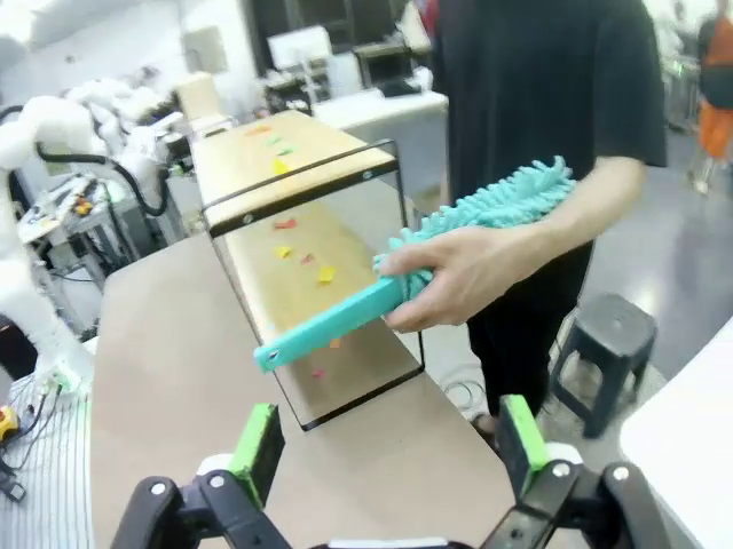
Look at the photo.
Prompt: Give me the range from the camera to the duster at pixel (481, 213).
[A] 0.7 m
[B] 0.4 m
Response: [B]

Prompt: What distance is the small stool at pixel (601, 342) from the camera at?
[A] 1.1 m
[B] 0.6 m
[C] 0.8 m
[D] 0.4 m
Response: [A]

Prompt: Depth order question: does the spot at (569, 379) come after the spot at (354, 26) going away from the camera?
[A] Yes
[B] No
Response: [B]

